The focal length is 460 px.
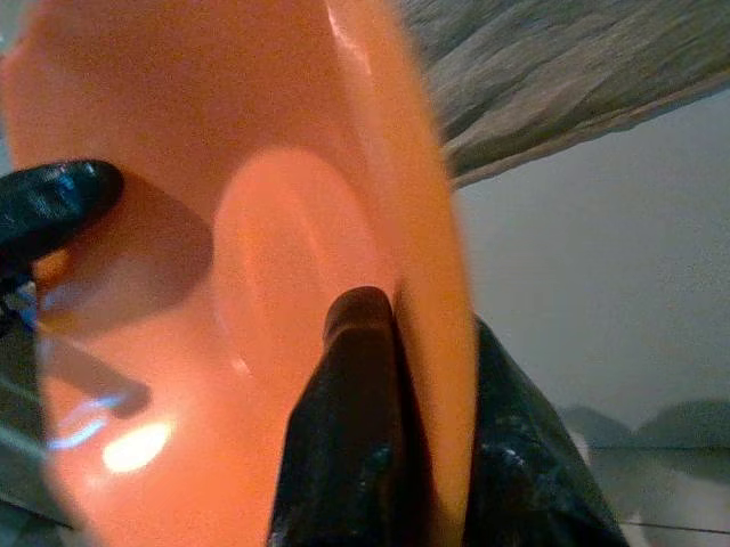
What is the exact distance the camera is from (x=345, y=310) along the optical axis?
82 millimetres

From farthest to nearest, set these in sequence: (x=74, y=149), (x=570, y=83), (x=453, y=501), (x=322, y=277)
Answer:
(x=570, y=83), (x=74, y=149), (x=322, y=277), (x=453, y=501)

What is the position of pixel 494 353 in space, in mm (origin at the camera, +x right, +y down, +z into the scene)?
(20, 13, 70)

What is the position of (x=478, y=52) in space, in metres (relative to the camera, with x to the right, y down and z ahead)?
(0.086, -0.159, 0.341)

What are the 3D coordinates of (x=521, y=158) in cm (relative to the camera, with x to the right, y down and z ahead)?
(13.8, -9.6, 40.3)

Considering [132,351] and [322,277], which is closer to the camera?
[322,277]

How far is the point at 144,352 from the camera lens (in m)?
0.190

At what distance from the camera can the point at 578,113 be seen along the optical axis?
14.00 inches

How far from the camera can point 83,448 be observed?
0.186 metres

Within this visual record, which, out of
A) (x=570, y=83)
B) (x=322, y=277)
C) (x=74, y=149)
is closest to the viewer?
(x=322, y=277)

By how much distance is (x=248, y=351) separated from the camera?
0.547 feet

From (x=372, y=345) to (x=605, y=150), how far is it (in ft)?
1.253

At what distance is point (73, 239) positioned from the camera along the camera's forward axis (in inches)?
7.03

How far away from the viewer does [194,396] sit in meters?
0.181

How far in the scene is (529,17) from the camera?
1.029ft

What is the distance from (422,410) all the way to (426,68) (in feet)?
1.135

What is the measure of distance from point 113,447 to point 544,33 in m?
0.350

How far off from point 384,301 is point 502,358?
0.078 feet

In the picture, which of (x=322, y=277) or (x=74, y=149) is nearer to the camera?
(x=322, y=277)

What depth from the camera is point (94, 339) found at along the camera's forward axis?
0.195 metres

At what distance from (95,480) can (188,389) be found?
0.050 metres

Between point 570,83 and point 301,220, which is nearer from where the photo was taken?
point 301,220

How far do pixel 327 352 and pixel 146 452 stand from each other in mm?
148
